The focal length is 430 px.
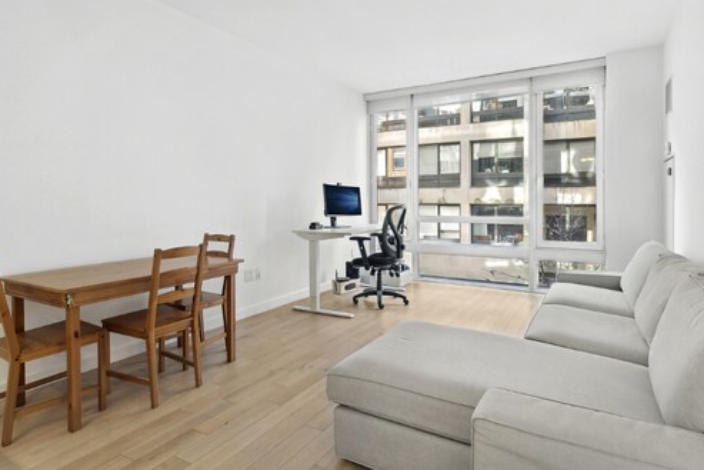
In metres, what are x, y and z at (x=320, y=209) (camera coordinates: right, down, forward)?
(-0.38, -0.32, 5.24)

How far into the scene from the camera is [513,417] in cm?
127

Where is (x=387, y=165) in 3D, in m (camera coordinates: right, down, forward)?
(0.52, -1.03, 6.21)

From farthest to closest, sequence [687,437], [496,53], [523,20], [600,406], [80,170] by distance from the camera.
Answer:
[496,53] → [523,20] → [80,170] → [600,406] → [687,437]

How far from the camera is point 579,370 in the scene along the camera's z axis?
1754 millimetres

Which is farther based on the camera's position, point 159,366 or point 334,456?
point 159,366

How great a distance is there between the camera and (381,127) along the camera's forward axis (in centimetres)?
623

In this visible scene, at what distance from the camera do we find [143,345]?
133 inches

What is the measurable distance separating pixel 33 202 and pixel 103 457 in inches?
62.9

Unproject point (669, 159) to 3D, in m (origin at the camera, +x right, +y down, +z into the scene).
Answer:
(2.84, -0.68, 3.79)

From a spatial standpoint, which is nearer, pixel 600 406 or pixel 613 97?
pixel 600 406

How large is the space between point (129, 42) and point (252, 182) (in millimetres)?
1597

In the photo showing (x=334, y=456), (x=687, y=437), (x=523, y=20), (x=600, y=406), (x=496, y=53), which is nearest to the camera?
(x=687, y=437)

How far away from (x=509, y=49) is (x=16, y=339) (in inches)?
178

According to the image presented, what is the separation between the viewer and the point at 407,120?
19.5 ft

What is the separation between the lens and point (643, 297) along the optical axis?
2.39 m

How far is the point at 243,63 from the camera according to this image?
4.07 m

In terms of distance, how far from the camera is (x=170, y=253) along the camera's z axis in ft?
7.95

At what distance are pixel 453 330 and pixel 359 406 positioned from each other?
699 millimetres

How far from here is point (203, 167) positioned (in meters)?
3.76

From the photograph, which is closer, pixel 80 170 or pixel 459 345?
pixel 459 345

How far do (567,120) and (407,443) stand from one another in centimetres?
453

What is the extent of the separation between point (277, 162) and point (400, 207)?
4.70 feet
